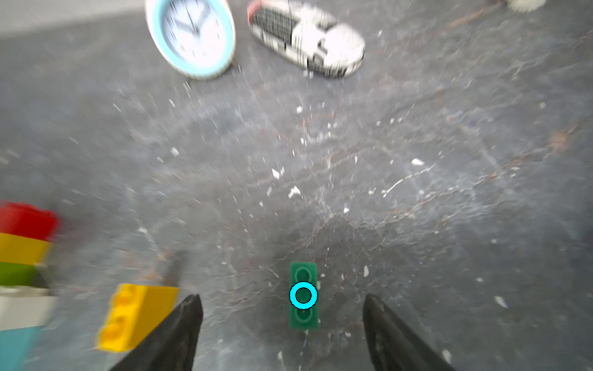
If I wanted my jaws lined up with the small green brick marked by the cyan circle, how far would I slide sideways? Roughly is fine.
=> Right: 9 mm.
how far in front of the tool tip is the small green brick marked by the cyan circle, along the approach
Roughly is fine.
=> 15 mm.
